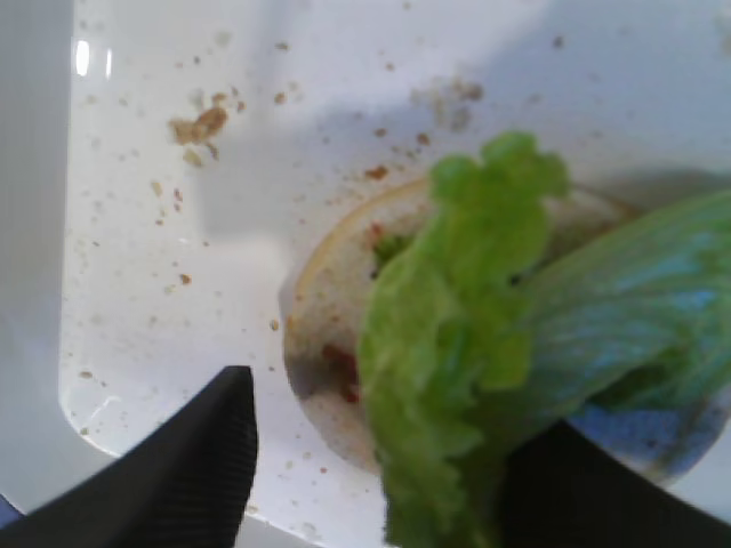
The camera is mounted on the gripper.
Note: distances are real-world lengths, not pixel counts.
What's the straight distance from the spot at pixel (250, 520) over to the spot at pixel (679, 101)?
10.1 cm
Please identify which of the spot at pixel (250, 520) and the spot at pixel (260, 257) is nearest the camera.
the spot at pixel (250, 520)
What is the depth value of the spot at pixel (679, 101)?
9.8 cm
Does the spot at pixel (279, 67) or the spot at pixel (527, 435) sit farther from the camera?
the spot at pixel (279, 67)
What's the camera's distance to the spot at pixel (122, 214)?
13.6 cm
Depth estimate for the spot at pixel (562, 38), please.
9.7 cm
